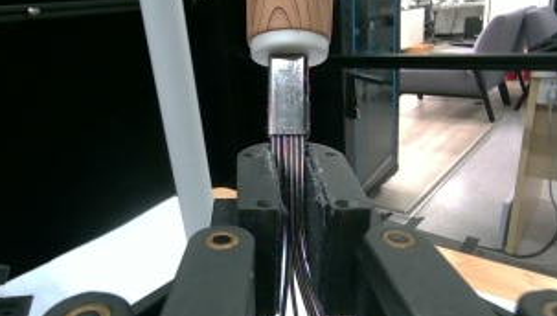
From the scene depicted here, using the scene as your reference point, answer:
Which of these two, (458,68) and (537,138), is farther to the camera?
(537,138)

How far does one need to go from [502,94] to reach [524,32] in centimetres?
60.6

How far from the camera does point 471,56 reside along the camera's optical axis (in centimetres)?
103.9

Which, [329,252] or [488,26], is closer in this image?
[329,252]

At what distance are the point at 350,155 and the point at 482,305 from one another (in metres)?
1.718

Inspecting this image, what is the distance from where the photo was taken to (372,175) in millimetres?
2058

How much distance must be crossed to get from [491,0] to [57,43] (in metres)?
4.167

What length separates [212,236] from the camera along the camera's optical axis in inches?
2.88

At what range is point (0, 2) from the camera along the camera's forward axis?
1.033 metres

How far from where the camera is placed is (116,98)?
1313mm

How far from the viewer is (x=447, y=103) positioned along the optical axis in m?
3.810

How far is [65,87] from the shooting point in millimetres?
1185

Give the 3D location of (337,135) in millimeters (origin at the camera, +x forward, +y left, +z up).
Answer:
(1662, -241, 94)

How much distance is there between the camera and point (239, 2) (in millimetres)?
1484

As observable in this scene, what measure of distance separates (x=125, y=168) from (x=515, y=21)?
2847 millimetres

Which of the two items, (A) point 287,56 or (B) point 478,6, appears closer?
(A) point 287,56

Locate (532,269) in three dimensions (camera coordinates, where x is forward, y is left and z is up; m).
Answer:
(1.481, -0.929, -0.409)

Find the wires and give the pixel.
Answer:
(293, 188)
